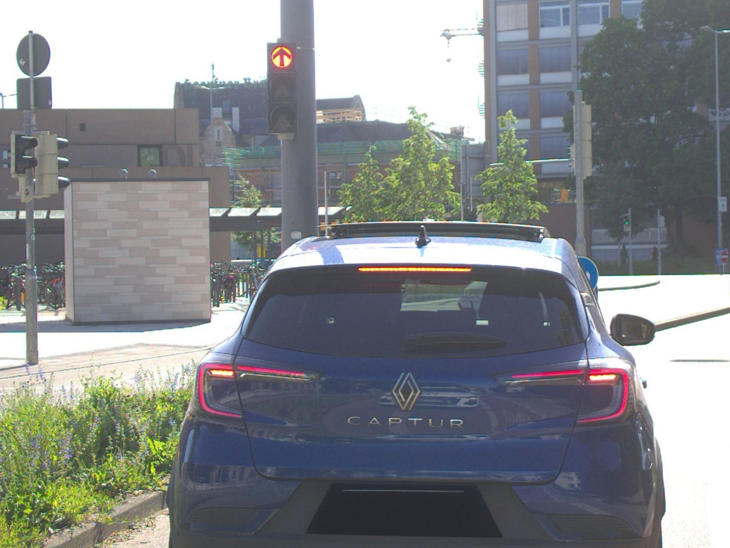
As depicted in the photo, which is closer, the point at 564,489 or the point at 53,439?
the point at 564,489

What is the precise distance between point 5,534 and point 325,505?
261cm

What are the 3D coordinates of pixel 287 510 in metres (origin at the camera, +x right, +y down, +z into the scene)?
(-0.26, 0.79, 5.60)

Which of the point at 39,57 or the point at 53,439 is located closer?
the point at 53,439

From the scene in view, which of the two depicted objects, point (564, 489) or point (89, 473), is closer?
point (564, 489)

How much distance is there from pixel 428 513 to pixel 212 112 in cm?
6644

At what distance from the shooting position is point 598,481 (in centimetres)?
549

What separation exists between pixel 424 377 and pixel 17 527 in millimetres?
3115

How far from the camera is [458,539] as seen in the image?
5.52 meters

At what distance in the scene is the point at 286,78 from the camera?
1468 centimetres

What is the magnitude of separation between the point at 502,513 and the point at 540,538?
0.15 m

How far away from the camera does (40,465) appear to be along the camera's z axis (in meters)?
9.41

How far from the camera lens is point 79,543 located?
7.94 metres

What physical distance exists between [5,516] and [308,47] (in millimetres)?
7267

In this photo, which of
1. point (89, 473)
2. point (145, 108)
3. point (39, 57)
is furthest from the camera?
point (145, 108)

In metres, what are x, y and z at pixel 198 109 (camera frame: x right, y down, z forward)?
(-7.13, -6.97, 71.09)

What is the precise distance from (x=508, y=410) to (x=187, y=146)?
66270 mm

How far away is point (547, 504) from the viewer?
5.49m

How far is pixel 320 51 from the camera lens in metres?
15.0

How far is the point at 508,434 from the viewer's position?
5.54 meters

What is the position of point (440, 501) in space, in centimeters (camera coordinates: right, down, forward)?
(25, 76, 558)

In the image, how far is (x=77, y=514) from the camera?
27.3ft

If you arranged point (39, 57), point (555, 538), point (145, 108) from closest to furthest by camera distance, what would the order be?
point (555, 538) < point (39, 57) < point (145, 108)
